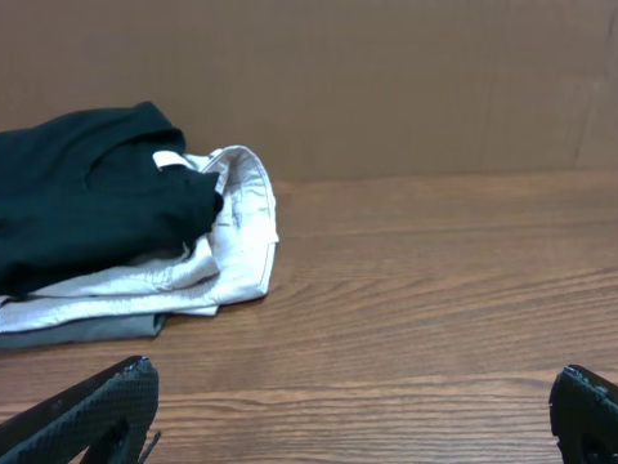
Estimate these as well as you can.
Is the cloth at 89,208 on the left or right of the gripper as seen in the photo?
left

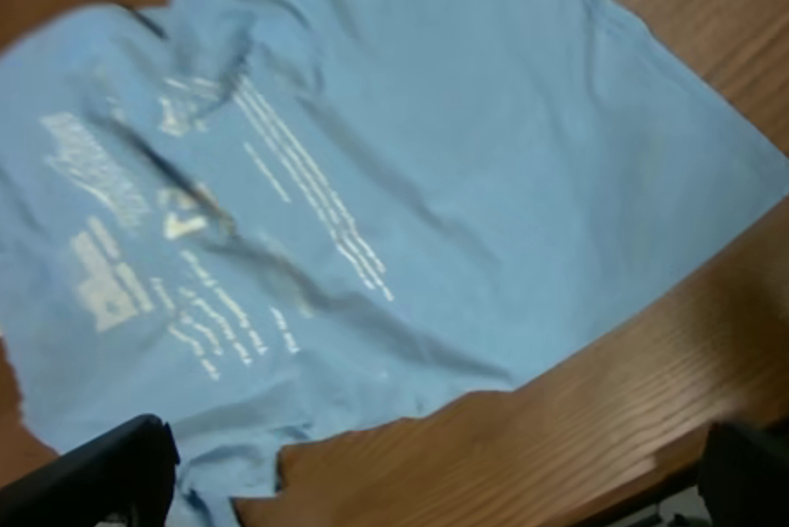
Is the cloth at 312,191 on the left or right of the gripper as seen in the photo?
left

